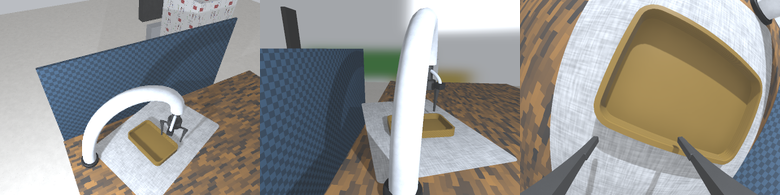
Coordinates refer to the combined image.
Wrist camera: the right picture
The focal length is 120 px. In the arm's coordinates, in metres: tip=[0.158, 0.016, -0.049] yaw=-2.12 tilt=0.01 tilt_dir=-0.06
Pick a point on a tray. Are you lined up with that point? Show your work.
Tray: at (678, 87)
Where the gripper would land: (638, 131)
Gap right in the picture ≈ 0.056 m
Gap up in the picture ≈ 0.066 m
Picture right, in the arm's axes = (cos(yaw), sin(yaw)) = (cos(-2.12), sin(-2.12)) = (-0.522, -0.853)
Picture up, in the arm's axes = (-sin(yaw), cos(yaw)) = (0.853, -0.522)
Move = gap right × picture right + gap up × picture up = 0.056 × (-0.522, -0.853) + 0.066 × (0.853, -0.522) = (0.027, -0.082) m
Target = tip + move = (0.158, 0.016) + (0.027, -0.082) = (0.185, -0.066) m
Length of the move = √(0.027² + (-0.082)²) = 0.086 m
Lined up (within 0.02 m)? 0.086 ≥ 0.02, so no
